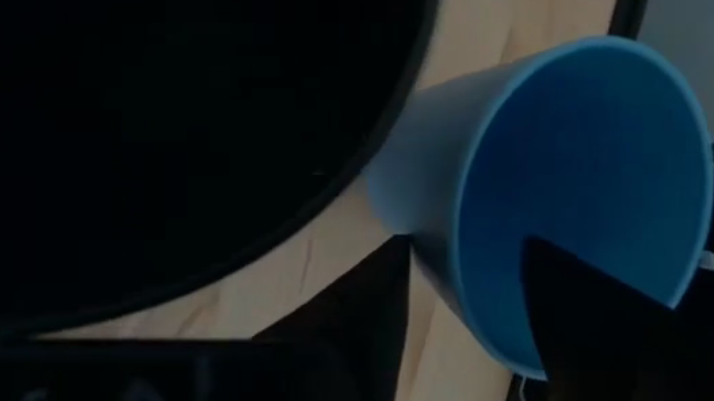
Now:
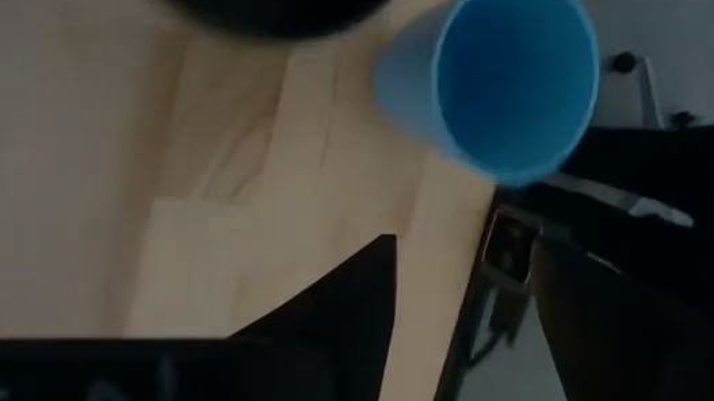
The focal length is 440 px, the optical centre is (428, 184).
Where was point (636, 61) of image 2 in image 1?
hidden
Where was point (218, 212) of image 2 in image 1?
hidden
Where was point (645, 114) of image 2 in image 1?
hidden
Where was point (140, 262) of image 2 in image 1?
out of view
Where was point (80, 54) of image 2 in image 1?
out of view
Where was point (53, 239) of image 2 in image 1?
out of view
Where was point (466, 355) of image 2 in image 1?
out of view
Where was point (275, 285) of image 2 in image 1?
out of view
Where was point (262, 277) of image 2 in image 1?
out of view
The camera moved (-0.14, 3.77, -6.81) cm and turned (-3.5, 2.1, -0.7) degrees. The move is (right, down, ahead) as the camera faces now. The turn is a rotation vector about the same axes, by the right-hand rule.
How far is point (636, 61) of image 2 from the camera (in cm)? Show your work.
Same point in image 1: hidden, so can't triangulate
Depth by eye ≈ 118.8 cm
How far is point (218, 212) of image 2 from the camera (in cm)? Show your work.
Same point in image 1: hidden, so can't triangulate
Depth by eye ≈ 22.7 cm
